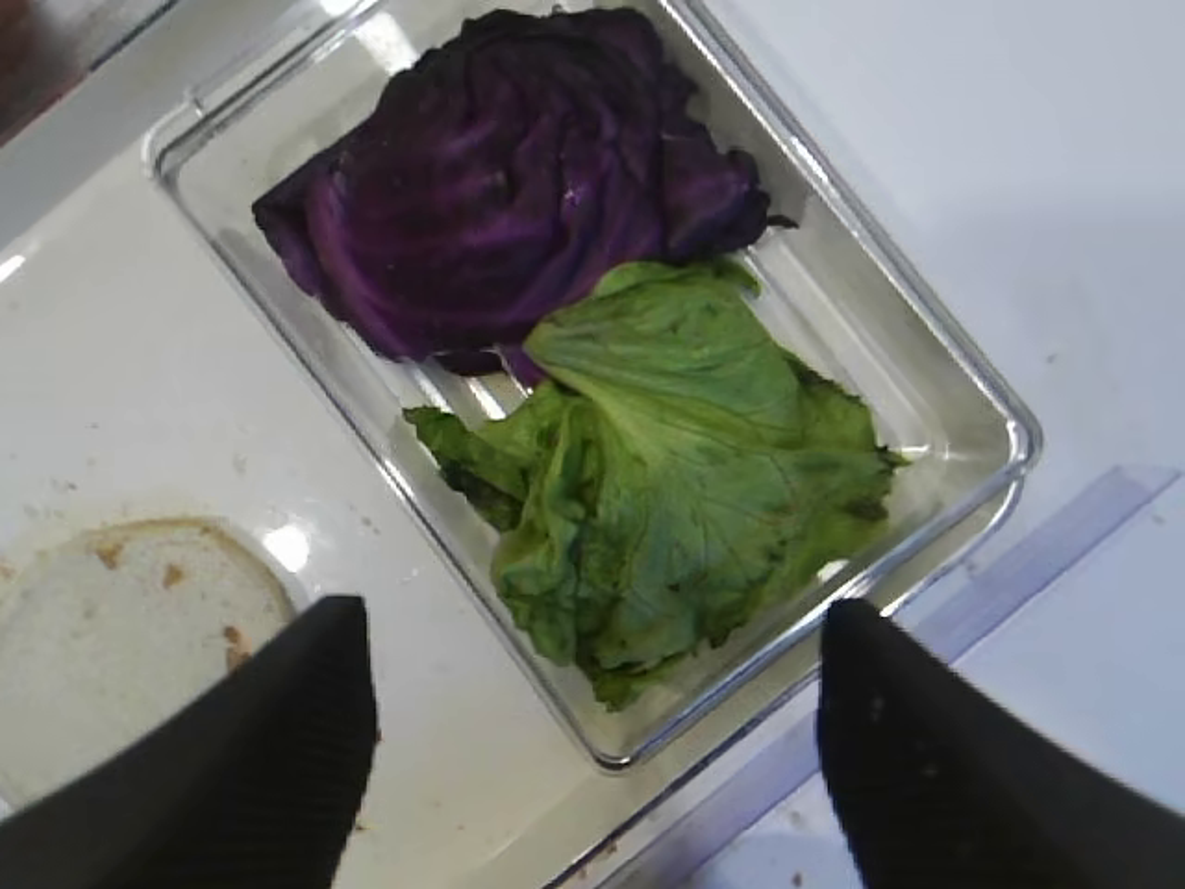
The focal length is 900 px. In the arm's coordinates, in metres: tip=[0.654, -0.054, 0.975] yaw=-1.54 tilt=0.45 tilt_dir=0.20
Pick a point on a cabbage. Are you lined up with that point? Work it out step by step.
Cabbage: at (537, 158)
Going straight down, the gripper lands at: (627, 572)
Offset right in the picture ≈ -0.024 m
Offset up in the picture ≈ 0.105 m
Picture right, in the arm's axes = (cos(yaw), sin(yaw)) = (cos(-1.54), sin(-1.54)) = (0.031, -1.000)
Picture up, in the arm's axes = (-sin(yaw), cos(yaw)) = (1.000, 0.031)
Move = offset right × picture right + offset up × picture up = -0.024 × (0.031, -1.000) + 0.105 × (1.000, 0.031) = (0.104, 0.027) m
Target = tip + move = (0.654, -0.054) + (0.104, 0.027) = (0.758, -0.027) m
Length of the move = √(0.104² + 0.027²) = 0.107 m
Lined up (within 0.02 m)? 0.107 ≥ 0.02, so no
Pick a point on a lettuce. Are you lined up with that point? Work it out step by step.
Lettuce: at (673, 486)
Going straight down, the gripper lands at: (627, 572)
Offset right in the picture ≈ 0.012 m
Offset up in the picture ≈ 0.022 m
Picture right, in the arm's axes = (cos(yaw), sin(yaw)) = (cos(-1.54), sin(-1.54)) = (0.031, -1.000)
Picture up, in the arm's axes = (-sin(yaw), cos(yaw)) = (1.000, 0.031)
Move = offset right × picture right + offset up × picture up = 0.012 × (0.031, -1.000) + 0.022 × (1.000, 0.031) = (0.022, -0.011) m
Target = tip + move = (0.654, -0.054) + (0.022, -0.011) = (0.676, -0.065) m
Length of the move = √(0.022² + (-0.011)²) = 0.025 m
Lined up (within 0.02 m)? 0.025 ≥ 0.02, so no
